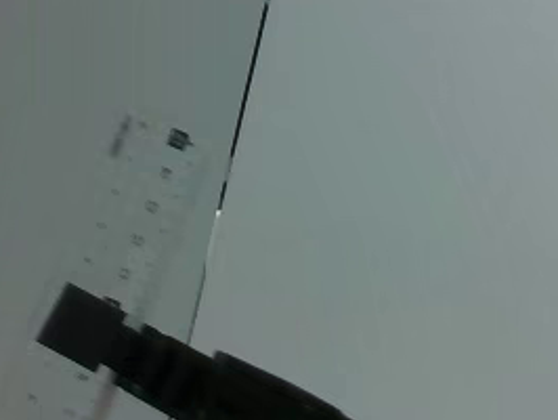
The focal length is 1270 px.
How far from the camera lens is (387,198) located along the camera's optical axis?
2.794 feet

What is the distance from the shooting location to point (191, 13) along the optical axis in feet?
2.692

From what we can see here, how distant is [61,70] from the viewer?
2.282 ft

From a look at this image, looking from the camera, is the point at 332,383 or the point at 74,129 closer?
the point at 74,129

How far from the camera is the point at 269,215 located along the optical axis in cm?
88.0

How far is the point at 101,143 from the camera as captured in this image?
29.25 inches

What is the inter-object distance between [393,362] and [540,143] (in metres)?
0.165

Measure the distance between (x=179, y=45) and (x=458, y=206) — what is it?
0.206 m

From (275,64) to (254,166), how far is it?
0.075 m

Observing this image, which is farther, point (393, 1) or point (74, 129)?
point (393, 1)

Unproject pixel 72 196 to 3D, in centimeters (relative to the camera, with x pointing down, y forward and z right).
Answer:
(-0.8, 72.4, -11.8)

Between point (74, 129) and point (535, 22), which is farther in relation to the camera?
point (535, 22)

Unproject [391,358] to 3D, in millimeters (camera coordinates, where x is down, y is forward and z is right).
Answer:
(95, 830, 71)

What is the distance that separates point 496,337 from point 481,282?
0.035 metres

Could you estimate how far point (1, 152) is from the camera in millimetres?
655

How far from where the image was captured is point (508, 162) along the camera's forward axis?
82.8 cm

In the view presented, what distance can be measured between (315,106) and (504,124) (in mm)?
129

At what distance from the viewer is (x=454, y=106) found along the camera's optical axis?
2.784 feet

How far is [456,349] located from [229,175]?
0.654ft

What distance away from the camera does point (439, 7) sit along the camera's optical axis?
86.7 centimetres

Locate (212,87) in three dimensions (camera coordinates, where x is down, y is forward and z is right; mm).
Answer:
(-83, 862, -44)
